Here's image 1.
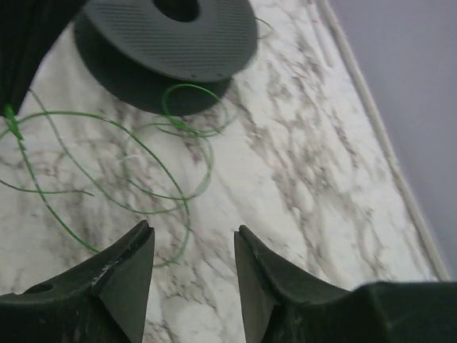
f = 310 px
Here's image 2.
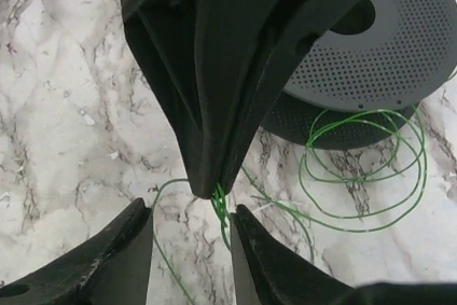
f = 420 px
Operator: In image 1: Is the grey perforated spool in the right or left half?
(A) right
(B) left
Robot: B
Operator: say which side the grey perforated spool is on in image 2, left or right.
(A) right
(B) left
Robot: A
